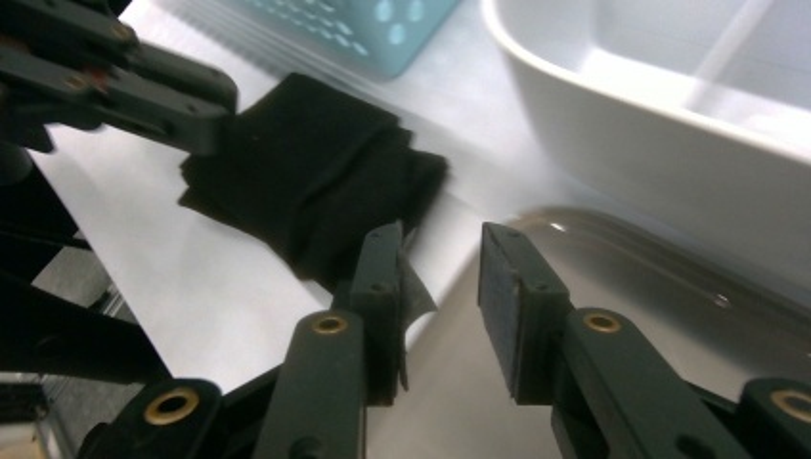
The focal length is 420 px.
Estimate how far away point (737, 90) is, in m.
0.152
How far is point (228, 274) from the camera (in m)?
0.227
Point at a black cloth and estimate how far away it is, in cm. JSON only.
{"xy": [316, 174], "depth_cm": 20.3}
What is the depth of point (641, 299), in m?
0.140
